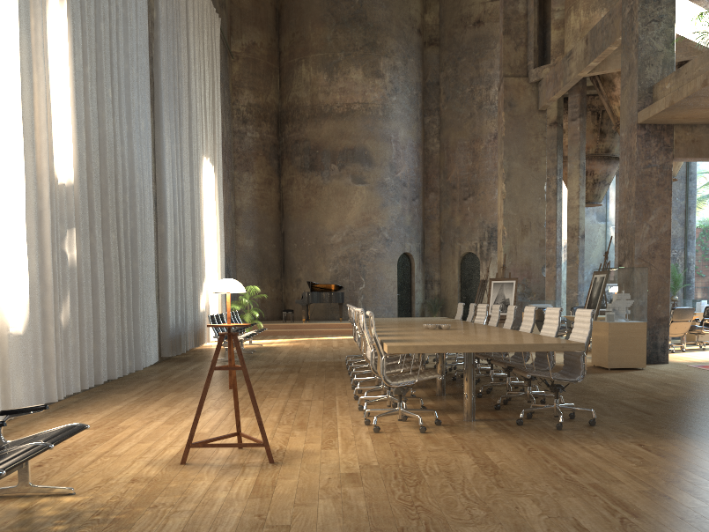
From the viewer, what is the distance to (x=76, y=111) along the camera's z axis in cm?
923

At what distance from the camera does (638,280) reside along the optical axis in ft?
180

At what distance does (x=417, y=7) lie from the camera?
27.4 metres

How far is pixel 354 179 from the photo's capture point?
2583 cm

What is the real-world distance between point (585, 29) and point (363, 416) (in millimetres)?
12287

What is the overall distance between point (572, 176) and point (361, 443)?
14225mm

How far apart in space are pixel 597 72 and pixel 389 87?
10.9 meters

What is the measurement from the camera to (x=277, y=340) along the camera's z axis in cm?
2048

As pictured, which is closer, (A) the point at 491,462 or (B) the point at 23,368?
(A) the point at 491,462

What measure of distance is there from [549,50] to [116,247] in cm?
1412

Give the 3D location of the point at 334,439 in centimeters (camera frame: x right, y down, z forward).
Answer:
(-16, 140, 612)

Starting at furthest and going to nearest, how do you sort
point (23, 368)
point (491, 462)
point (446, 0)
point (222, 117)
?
point (446, 0) → point (222, 117) → point (23, 368) → point (491, 462)

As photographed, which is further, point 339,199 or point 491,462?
point 339,199

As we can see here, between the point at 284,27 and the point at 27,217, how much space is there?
20.9 m

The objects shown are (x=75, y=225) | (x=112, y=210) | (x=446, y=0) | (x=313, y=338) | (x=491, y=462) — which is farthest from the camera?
(x=446, y=0)

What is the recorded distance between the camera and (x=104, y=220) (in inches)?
404

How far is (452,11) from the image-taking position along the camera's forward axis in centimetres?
2738

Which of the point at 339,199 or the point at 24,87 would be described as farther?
the point at 339,199

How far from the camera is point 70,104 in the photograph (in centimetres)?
899

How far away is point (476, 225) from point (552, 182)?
602 centimetres

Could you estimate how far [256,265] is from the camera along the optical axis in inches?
1034

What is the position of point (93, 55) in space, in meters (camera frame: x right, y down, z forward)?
(-3.23, -2.57, 10.15)

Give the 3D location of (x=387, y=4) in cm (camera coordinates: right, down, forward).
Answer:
(112, -842, 2635)
